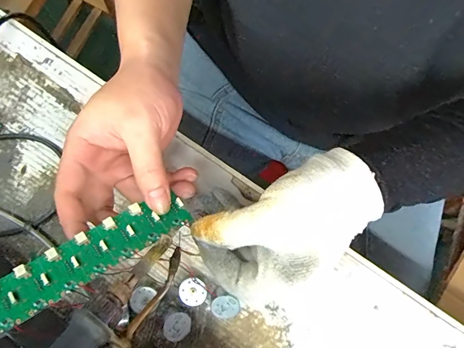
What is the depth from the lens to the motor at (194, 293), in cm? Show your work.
Edges: (192, 277), (192, 306)
Physical size across the view ≈ 2.5 cm
Apparent size = 306 − 277 = 29 px
Focal length ≈ 350 px
Depth = focal length × physical size / apparent size = 350 × 2.5 / 29 = 30.2 cm
